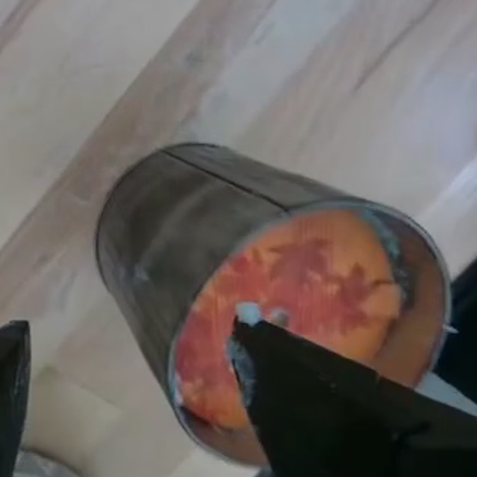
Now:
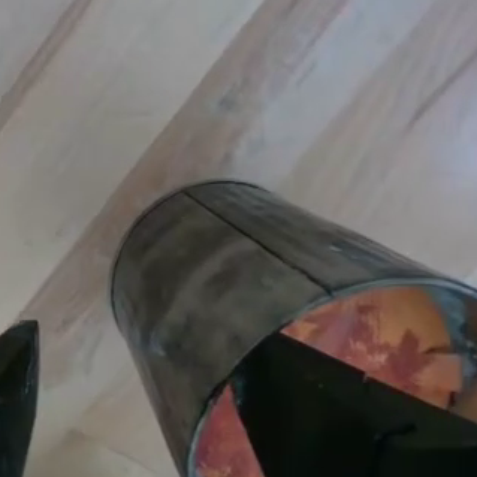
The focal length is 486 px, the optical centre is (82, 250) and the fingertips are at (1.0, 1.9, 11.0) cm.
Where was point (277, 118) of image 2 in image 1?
[239, 75]
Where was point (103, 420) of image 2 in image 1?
[75, 357]
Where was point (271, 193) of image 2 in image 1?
[238, 151]
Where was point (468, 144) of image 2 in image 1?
[406, 109]
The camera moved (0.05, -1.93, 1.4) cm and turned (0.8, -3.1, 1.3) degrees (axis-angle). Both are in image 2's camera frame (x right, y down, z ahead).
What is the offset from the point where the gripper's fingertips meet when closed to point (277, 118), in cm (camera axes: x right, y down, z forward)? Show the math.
Same point in image 1: (239, 75)
Lens distortion: small
Corrected for the turn = (239, 75) rotated by (-0.8, 3.1, -1.3) degrees = (264, 76)
Disparity in y = 76 − 118 = -42 px
Pixels from centre = 76 − 250 = -174 px
Depth = (focal length × move down − pixels from centre × move ahead) ÷ disparity = (486 × (-1.93) − (-174) × 1.4) ÷ (-42) = (-937.98 − (-243.6)) ÷ (-42) = -694.38 ÷ (-42) = 16.5 cm
Right of the camera = (x − centre x) × depth ÷ focal length = (277 − 82) × 16.5 ÷ 486 = 6.6 cm
Down from the camera = (y − centre y) × depth ÷ focal length = (118 − 250) × 16.5 ÷ 486 = -4.5 cm
Offset = (right, down, depth) − fingertips = (6.6, -4.5, 16.5) − (1.0, 1.9, 11.0) = (5.6, -6.4, 5.5) cm
Between the fingers? no
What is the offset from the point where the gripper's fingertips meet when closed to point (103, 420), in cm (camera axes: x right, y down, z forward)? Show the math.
Same point in image 1: (75, 357)
Lens distortion: small
Corrected for the turn = (75, 357) rotated by (-0.8, 3.1, -1.3) degrees = (104, 364)
Disparity in y = 364 − 420 = -56 px
Pixels from centre = 364 − 250 = 114 px
Depth = (focal length × move down − pixels from centre × move ahead) ÷ disparity = (486 × (-1.93) − 114 × 1.4) ÷ (-56) = (-937.98 − 159.6) ÷ (-56) = -1097.58 ÷ (-56) = 19.6 cm
Right of the camera = (x − centre x) × depth ÷ focal length = (103 − 82) × 19.6 ÷ 486 = 0.8 cm
Down from the camera = (y − centre y) × depth ÷ focal length = (420 − 250) × 19.6 ÷ 486 = 6.9 cm
Offset = (right, down, depth) − fingertips = (0.8, 6.9, 19.6) − (1.0, 1.9, 11.0) = (-0.2, 5.0, 8.6) cm
Between the fingers? no
